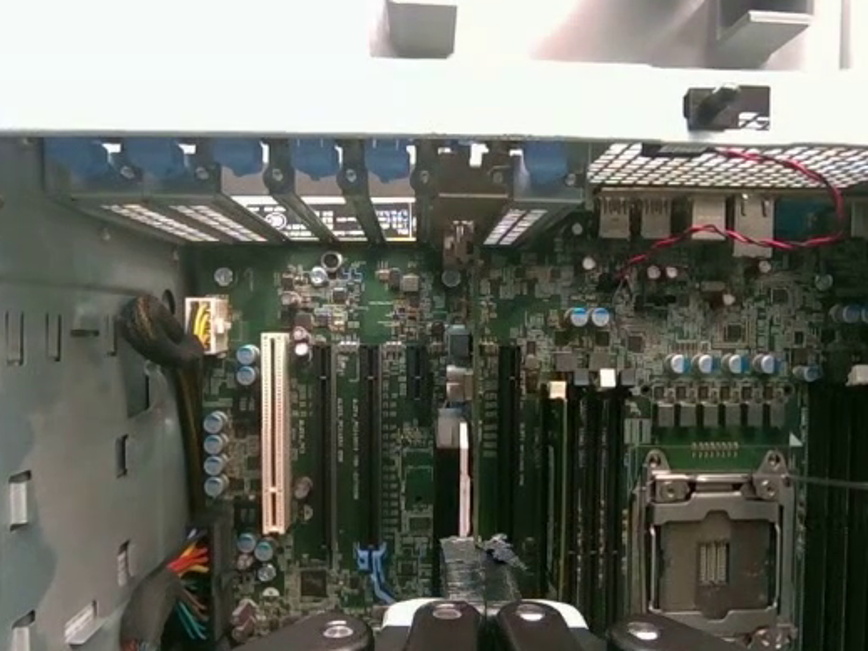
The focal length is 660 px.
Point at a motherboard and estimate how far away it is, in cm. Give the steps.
Position in the image: (582, 402)
Endpoints: (202, 411), (809, 431)
Span in pixels = √((809 − 202)² + (431 − 411)²) = 607 px
True span ≈ 27.6 cm
Distance from the camera = focal length × true span / span in pixels = 660 × 27.6 / 607 = 30.0 cm
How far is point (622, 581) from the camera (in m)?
0.297
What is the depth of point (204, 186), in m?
0.182
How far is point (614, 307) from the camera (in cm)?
29.6
